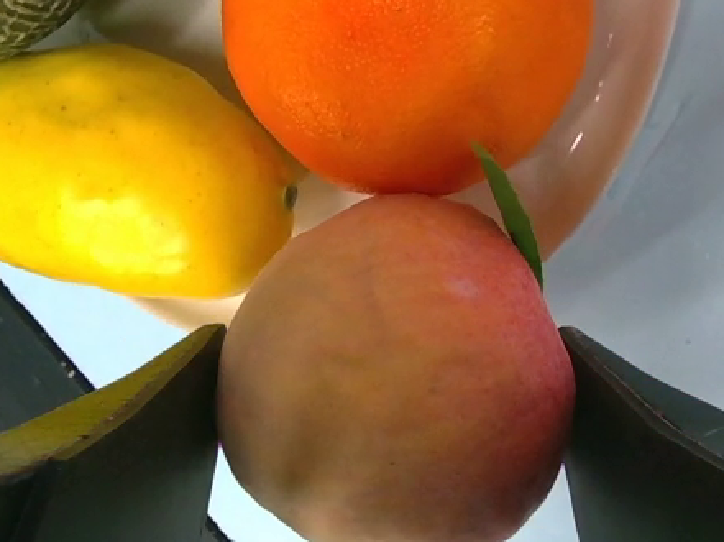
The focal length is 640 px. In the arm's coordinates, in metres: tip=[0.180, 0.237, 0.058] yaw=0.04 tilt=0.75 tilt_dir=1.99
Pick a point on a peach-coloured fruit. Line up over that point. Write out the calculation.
Peach-coloured fruit: pixel (398, 395)
Spot straight below the gripper: (391, 339)
Offset right in the image ≈ 0.016 m
Offset up in the image ≈ 0.006 m, ignoring height (the point only appears below the landing spot because of the viewpoint)
Image right, in the arm's axes = (cos(yaw), sin(yaw)) = (cos(0.04), sin(0.04)) = (0.999, 0.040)
Image up, in the arm's axes = (-sin(yaw), cos(yaw)) = (-0.040, 0.999)
Move = offset right · image right + offset up · image up = 0.016 · (0.999, 0.040) + 0.006 · (-0.040, 0.999) = (0.016, 0.007) m
New position = tip + move = (0.180, 0.237) + (0.016, 0.007) = (0.196, 0.244) m
Length of the move = √(0.016² + 0.007²) = 0.017 m
Already lined up (within 0.02 m)? 0.017 < 0.02, so yes
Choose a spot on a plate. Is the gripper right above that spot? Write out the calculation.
Plate: pixel (636, 66)
Spot straight below the gripper: (391, 339)
Offset right in the image ≈ 0.050 m
Offset up in the image ≈ 0.062 m
Image right, in the arm's axes = (cos(yaw), sin(yaw)) = (cos(0.04), sin(0.04)) = (0.999, 0.040)
Image up, in the arm's axes = (-sin(yaw), cos(yaw)) = (-0.040, 0.999)
Move = offset right · image right + offset up · image up = 0.050 · (0.999, 0.040) + 0.062 · (-0.040, 0.999) = (0.047, 0.064) m
New position = tip + move = (0.180, 0.237) + (0.047, 0.064) = (0.227, 0.301) m
Length of the move = √(0.047² + 0.064²) = 0.079 m
Lined up (within 0.02 m)? 0.079 ≥ 0.02, so no
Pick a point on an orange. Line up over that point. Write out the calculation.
Orange: pixel (406, 17)
Spot straight below the gripper: (391, 339)
Offset right in the image ≈ 0.013 m
Offset up in the image ≈ 0.067 m
Image right, in the arm's axes = (cos(yaw), sin(yaw)) = (cos(0.04), sin(0.04)) = (0.999, 0.040)
Image up, in the arm's axes = (-sin(yaw), cos(yaw)) = (-0.040, 0.999)
Move = offset right · image right + offset up · image up = 0.013 · (0.999, 0.040) + 0.067 · (-0.040, 0.999) = (0.010, 0.067) m
New position = tip + move = (0.180, 0.237) + (0.010, 0.067) = (0.190, 0.304) m
Length of the move = √(0.010² + 0.067²) = 0.068 m
Already lined up (within 0.02 m)? 0.068 ≥ 0.02, so no
